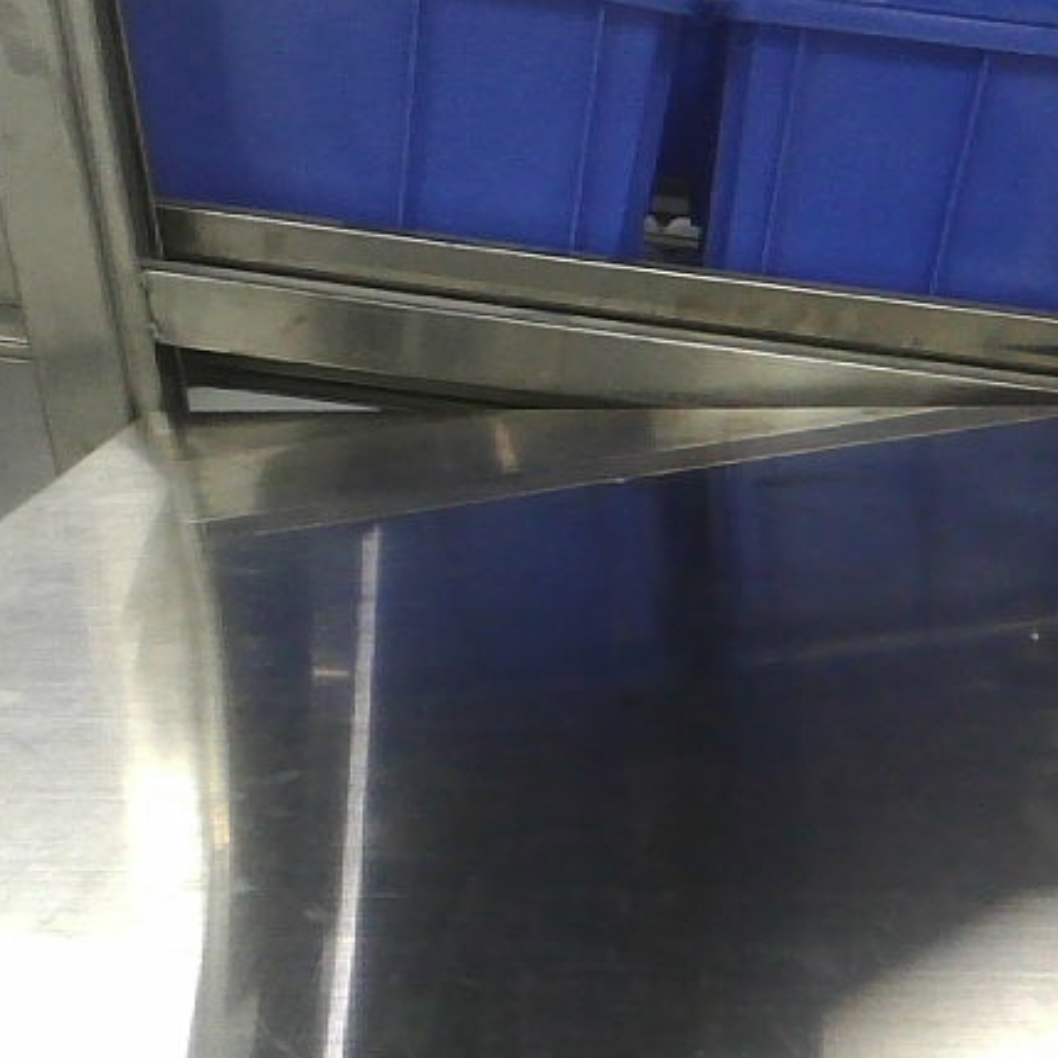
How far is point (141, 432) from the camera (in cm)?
66.9
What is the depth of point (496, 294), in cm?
68.9
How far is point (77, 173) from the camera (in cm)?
61.5
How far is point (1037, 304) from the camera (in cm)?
71.8
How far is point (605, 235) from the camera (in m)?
0.711
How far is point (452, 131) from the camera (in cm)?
69.4
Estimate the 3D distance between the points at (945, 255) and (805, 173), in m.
0.095
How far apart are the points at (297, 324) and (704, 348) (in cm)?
22.4
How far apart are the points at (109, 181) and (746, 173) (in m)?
0.343
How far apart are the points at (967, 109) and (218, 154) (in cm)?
42.8
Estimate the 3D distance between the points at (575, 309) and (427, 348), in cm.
9.3
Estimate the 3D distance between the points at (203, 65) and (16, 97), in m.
0.114
